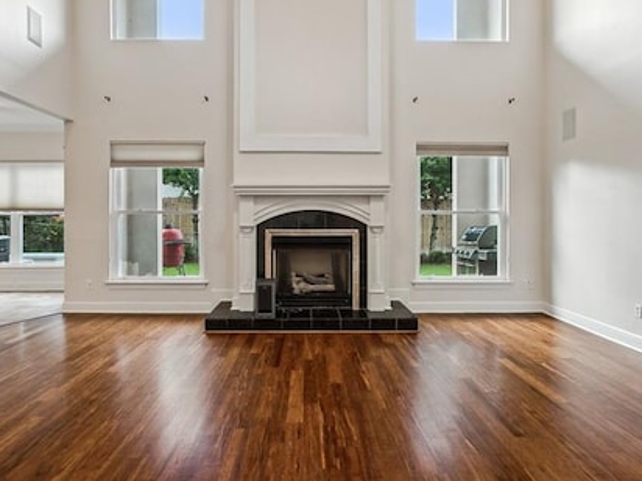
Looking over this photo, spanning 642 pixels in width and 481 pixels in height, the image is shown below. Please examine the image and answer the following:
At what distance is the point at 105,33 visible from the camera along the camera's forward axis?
5686mm

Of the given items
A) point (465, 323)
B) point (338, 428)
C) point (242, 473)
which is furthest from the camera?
point (465, 323)

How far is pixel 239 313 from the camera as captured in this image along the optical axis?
17.0ft

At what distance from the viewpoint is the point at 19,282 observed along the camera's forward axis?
7545mm

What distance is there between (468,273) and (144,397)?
428cm

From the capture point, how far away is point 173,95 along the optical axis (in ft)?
18.8

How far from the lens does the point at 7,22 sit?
442 cm

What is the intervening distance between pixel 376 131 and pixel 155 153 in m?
2.70

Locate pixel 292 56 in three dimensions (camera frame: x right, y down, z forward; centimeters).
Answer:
(-34, -216, 553)

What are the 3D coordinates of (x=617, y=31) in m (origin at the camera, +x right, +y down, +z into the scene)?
(2.78, -1.96, 4.50)

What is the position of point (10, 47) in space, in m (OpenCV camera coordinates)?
(-3.00, -1.87, 4.49)

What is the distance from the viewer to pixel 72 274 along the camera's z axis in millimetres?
5783

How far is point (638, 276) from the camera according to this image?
14.1ft

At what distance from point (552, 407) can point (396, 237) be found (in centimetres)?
314

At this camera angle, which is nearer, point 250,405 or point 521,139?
point 250,405

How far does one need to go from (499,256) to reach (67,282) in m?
5.35

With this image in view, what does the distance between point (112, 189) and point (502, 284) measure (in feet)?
16.2

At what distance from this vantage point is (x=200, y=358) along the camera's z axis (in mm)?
3953

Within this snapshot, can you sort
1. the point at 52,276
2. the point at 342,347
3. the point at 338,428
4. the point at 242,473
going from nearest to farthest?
the point at 242,473 < the point at 338,428 < the point at 342,347 < the point at 52,276

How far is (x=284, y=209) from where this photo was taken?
5.44m

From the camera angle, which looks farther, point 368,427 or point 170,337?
point 170,337

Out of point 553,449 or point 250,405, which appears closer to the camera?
point 553,449

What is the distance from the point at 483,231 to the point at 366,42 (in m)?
2.72
